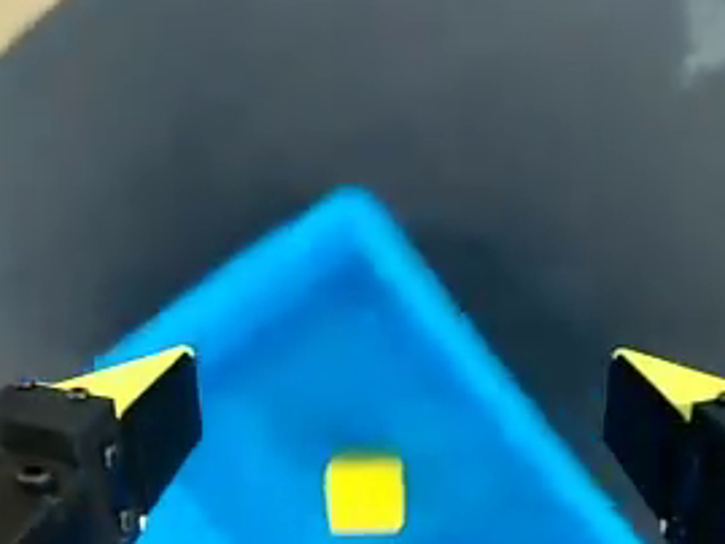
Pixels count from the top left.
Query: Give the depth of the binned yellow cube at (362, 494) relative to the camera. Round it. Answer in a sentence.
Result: The camera depth at the binned yellow cube at (362, 494) is 0.23 m.
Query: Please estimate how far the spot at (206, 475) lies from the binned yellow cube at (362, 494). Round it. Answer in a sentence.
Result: In the real scene, the spot at (206, 475) and the binned yellow cube at (362, 494) are separated by 0.09 m, point to point.
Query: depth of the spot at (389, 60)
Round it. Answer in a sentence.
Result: The estimated depth of the spot at (389, 60) from the camera is 0.27 m.
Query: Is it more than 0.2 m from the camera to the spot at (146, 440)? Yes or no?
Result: no
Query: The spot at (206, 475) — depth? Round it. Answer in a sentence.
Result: In this image, the depth of the spot at (206, 475) is roughly 0.26 m.
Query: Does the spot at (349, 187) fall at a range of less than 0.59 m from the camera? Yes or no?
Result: yes
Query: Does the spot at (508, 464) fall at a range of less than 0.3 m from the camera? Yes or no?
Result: yes
